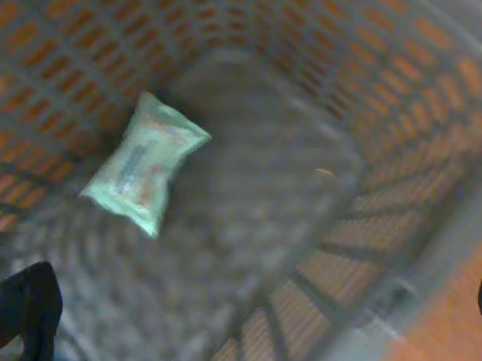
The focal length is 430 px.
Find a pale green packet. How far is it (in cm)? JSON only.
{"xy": [129, 185], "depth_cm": 39.8}
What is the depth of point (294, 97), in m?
0.460
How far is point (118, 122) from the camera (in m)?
0.432
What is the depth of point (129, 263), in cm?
41.4
